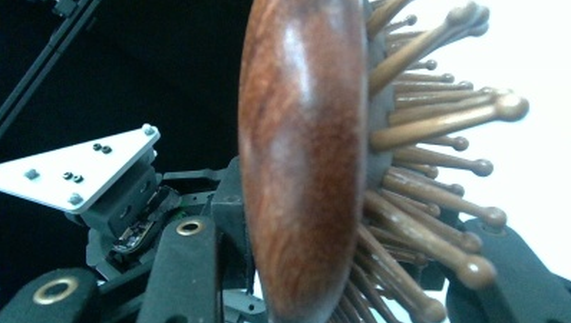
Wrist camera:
The point at x=13, y=154 sits 0.911 m from the camera.
Measured from the camera, the point at x=73, y=61 is 0.926 m away.
The point at x=175, y=204 sits 0.222 m from the camera.
Between the point at x=214, y=181 and the point at x=514, y=6, the one lying at greater depth is the point at x=514, y=6.
Between the point at x=227, y=85 and the point at x=537, y=226, the nearer to the camera turns out to be the point at x=537, y=226.
A straight line from the point at x=13, y=154 to the point at x=537, y=226 would be 1.190 m long.
From the point at x=214, y=181 to the point at x=227, y=85 it is 1.030 m.
